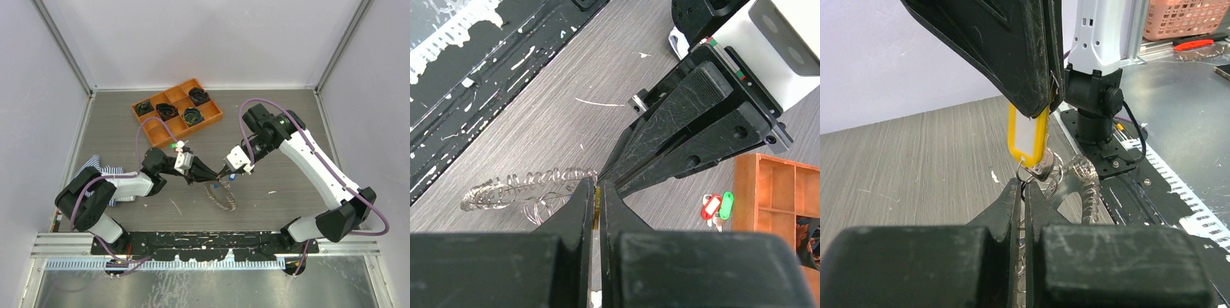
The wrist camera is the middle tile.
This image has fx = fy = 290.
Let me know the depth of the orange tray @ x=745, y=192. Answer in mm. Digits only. 488
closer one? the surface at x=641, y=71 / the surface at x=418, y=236 surface at x=418, y=236
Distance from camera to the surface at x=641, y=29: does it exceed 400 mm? yes
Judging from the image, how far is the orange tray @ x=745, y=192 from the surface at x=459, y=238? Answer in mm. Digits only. 515
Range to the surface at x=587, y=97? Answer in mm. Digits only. 432
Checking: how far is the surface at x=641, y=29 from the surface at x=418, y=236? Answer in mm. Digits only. 507
